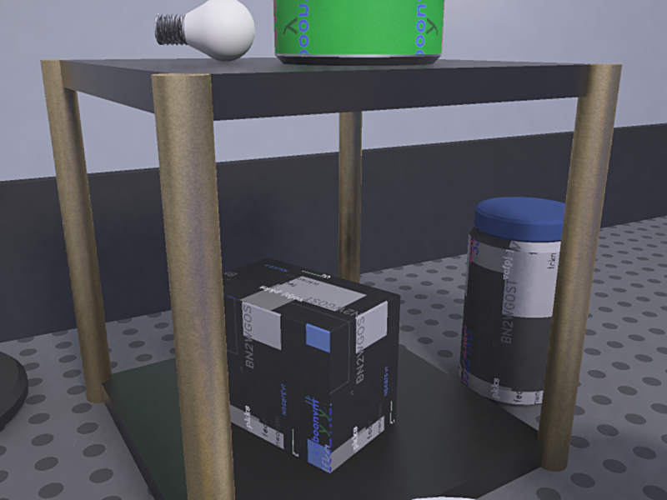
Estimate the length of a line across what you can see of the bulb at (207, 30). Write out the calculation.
True size ≈ 5.6 cm
Edge pixels: (154, 30), (254, 30)
Size in the image = 254 - 154 = 100 px
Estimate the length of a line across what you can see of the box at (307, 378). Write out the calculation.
True size ≈ 11.8 cm
Edge pixels: (305, 459), (311, 270)
Size in the image = sqrt((311 - 305)^2 + (459 - 270)^2) = 189 px
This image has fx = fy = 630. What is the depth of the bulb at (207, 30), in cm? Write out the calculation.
Distance = focal length * true size / size in the image = 630 * 5.6 / 100 = 35.3 cm
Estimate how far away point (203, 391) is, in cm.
23.4
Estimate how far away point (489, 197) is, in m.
0.991
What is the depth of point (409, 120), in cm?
314.1
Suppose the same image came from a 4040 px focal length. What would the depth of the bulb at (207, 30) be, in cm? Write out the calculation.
Distance = focal length * true size / size in the image = 4040 * 5.6 / 100 = 226.2 cm
